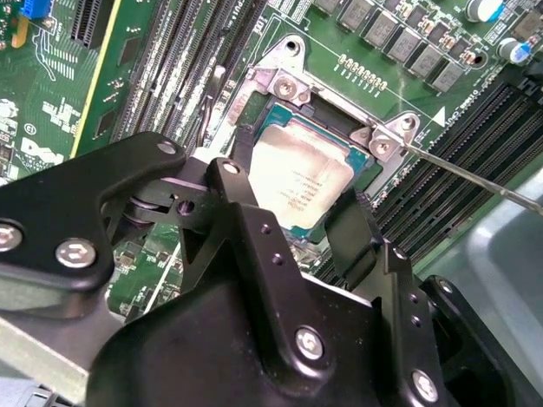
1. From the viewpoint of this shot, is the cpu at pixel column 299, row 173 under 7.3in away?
yes
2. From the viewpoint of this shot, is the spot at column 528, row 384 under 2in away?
no
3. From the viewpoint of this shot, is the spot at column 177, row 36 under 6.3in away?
yes
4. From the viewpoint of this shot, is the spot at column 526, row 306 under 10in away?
yes
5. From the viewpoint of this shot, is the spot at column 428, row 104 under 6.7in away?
yes
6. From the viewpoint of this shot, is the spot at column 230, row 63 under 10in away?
yes
